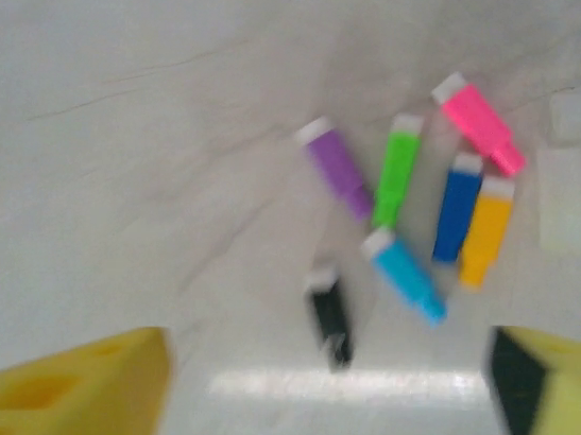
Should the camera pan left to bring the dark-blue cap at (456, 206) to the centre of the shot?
No.
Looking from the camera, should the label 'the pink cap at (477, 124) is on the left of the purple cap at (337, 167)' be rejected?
Yes.
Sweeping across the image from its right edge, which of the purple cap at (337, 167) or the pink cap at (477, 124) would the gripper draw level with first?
The pink cap.
